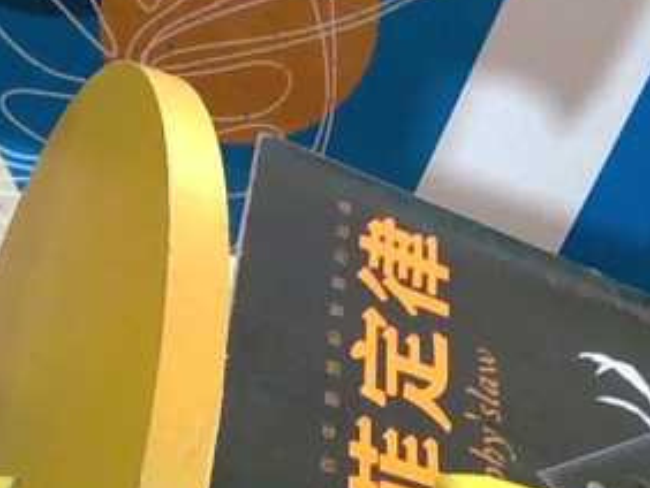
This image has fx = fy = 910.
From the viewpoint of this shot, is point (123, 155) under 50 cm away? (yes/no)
yes
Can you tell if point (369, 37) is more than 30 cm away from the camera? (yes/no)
yes
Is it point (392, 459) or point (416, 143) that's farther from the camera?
point (416, 143)
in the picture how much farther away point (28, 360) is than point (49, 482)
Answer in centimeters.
4.1 cm
